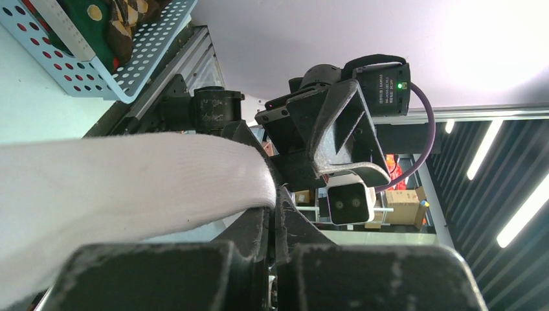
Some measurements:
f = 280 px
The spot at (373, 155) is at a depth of 0.233m.
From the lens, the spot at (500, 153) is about 2.851m away.
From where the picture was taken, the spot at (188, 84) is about 0.617m away.
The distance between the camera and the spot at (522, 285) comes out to 2.639m.
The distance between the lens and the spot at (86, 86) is 0.314m.
